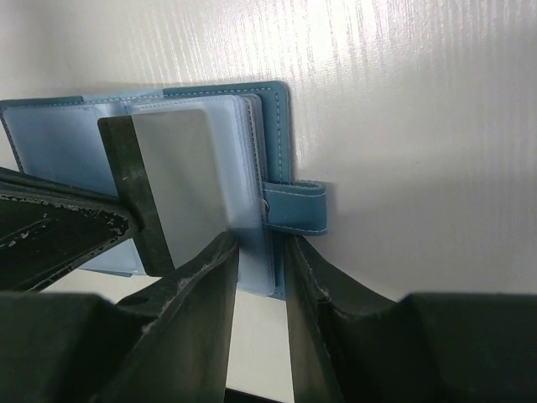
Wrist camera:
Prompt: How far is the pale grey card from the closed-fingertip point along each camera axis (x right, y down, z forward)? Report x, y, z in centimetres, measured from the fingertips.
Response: (-3.6, -4.4, -1.1)

